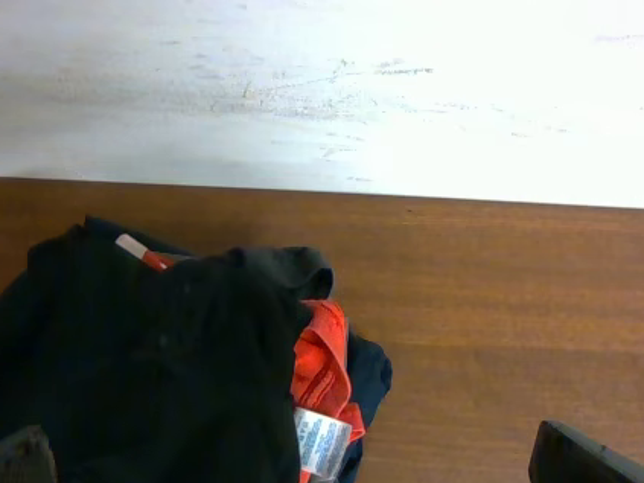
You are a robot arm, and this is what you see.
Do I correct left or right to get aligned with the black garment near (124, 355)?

left

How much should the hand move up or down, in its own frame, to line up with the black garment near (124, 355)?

down: 3.8 in

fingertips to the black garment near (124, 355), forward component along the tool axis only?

approximately 6.5 in

